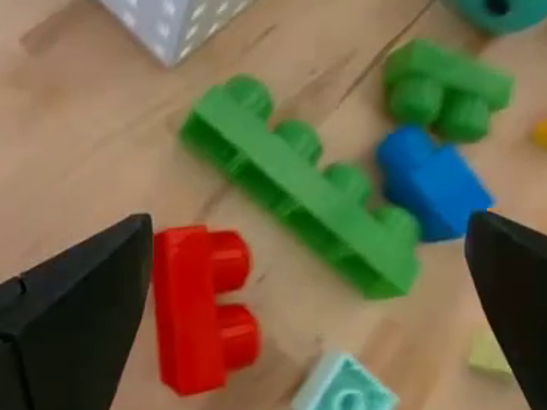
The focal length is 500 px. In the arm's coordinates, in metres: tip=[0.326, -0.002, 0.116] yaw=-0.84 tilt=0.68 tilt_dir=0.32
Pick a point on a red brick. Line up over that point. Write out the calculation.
Red brick: at (204, 307)
Going straight down, the gripper lands at: (217, 254)
Gap right in the image ≈ -0.007 m
Gap up in the image ≈ -0.021 m
Image right, in the arm's axes = (cos(yaw), sin(yaw)) = (cos(-0.84), sin(-0.84)) = (0.667, -0.745)
Image up, in the arm's axes = (-sin(yaw), cos(yaw)) = (0.745, 0.667)
Move = gap right · image right + gap up · image up = -0.007 · (0.667, -0.745) + (-0.021) · (0.745, 0.667) = (-0.020, -0.009) m
New position = tip + move = (0.326, -0.002) + (-0.020, -0.009) = (0.306, -0.011) m
Length of the move = √((-0.020)² + (-0.009)²) = 0.022 m
Lined up to begin with (within 0.02 m)? 0.022 ≥ 0.02, so no
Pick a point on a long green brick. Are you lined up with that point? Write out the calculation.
Long green brick: at (302, 190)
Going straight down, the gripper lands at: (217, 254)
Gap right in the image ≈ 0.036 m
Gap up in the image ≈ 0.028 m
Image right, in the arm's axes = (cos(yaw), sin(yaw)) = (cos(-0.84), sin(-0.84)) = (0.667, -0.745)
Image up, in the arm's axes = (-sin(yaw), cos(yaw)) = (0.745, 0.667)
Move = gap right · image right + gap up · image up = 0.036 · (0.667, -0.745) + 0.028 · (0.745, 0.667) = (0.045, -0.008) m
New position = tip + move = (0.326, -0.002) + (0.045, -0.008) = (0.371, -0.010) m
Length of the move = √(0.045² + (-0.008)²) = 0.046 m
Lined up (within 0.02 m)? 0.046 ≥ 0.02, so no
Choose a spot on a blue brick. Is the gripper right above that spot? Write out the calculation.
Blue brick: at (429, 178)
Going straight down, the gripper lands at: (217, 254)
Gap right in the image ≈ 0.103 m
Gap up in the image ≈ 0.037 m
Image right, in the arm's axes = (cos(yaw), sin(yaw)) = (cos(-0.84), sin(-0.84)) = (0.667, -0.745)
Image up, in the arm's axes = (-sin(yaw), cos(yaw)) = (0.745, 0.667)
Move = gap right · image right + gap up · image up = 0.103 · (0.667, -0.745) + 0.037 · (0.745, 0.667) = (0.096, -0.052) m
New position = tip + move = (0.326, -0.002) + (0.096, -0.052) = (0.422, -0.054) m
Length of the move = √(0.096² + (-0.052)²) = 0.109 m
Lined up (within 0.02 m)? 0.109 ≥ 0.02, so no
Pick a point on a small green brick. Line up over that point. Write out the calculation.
Small green brick: at (447, 90)
Going straight down, the gripper lands at: (217, 254)
Gap right in the image ≈ 0.125 m
Gap up in the image ≈ 0.088 m
Image right, in the arm's axes = (cos(yaw), sin(yaw)) = (cos(-0.84), sin(-0.84)) = (0.667, -0.745)
Image up, in the arm's axes = (-sin(yaw), cos(yaw)) = (0.745, 0.667)
Move = gap right · image right + gap up · image up = 0.125 · (0.667, -0.745) + 0.088 · (0.745, 0.667) = (0.149, -0.034) m
New position = tip + move = (0.326, -0.002) + (0.149, -0.034) = (0.475, -0.036) m
Length of the move = √(0.149² + (-0.034)²) = 0.153 m
Lined up to begin with (within 0.02 m)? 0.153 ≥ 0.02, so no
